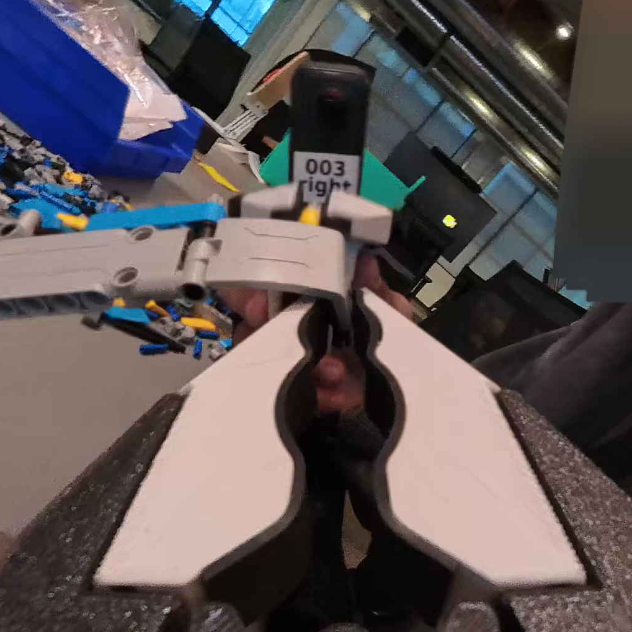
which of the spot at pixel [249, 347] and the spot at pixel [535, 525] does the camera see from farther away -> the spot at pixel [249, 347]
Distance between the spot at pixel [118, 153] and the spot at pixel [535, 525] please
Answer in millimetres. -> 543 mm
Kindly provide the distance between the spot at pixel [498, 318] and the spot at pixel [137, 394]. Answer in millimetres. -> 1314 mm
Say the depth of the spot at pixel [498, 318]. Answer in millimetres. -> 1442 mm
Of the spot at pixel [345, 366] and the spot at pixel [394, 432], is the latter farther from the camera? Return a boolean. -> false
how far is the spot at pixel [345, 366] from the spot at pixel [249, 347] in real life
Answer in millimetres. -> 173 mm
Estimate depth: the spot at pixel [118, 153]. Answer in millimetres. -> 524 mm
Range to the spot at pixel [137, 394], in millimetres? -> 301 mm
